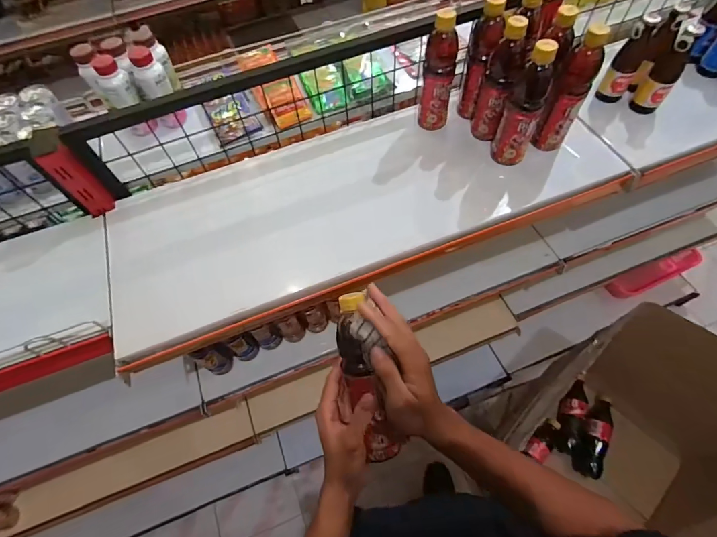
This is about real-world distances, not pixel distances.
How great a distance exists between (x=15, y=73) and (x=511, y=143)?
2.47 metres

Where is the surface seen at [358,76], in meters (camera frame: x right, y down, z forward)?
(-0.001, -0.404, 0.794)

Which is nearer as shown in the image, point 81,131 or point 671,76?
point 81,131

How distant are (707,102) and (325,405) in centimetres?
88.5

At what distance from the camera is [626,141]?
0.69m

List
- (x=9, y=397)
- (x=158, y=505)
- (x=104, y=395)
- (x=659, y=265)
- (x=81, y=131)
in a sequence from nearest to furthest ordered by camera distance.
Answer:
1. (x=81, y=131)
2. (x=9, y=397)
3. (x=104, y=395)
4. (x=158, y=505)
5. (x=659, y=265)

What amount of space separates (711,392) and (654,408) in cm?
17.1

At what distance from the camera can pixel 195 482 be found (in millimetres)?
1328

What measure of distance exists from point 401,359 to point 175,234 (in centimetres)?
50.0

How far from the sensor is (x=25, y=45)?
5.199 feet

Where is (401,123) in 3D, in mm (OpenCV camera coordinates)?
(83, -283, 737)

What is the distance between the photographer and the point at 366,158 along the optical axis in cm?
68.7

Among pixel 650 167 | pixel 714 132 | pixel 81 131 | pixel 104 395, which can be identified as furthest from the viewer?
pixel 104 395

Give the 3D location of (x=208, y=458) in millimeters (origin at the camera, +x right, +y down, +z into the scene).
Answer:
(-436, 551, 1063)

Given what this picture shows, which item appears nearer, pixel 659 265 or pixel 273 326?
pixel 273 326

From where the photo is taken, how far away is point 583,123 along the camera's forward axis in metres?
0.71

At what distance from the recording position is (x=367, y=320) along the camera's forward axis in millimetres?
399

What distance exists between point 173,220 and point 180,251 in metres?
0.06

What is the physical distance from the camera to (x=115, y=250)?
2.048 feet

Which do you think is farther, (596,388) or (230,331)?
(596,388)

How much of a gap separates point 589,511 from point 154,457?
108.1 centimetres

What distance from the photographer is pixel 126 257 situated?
639mm

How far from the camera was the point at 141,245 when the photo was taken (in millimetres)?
650
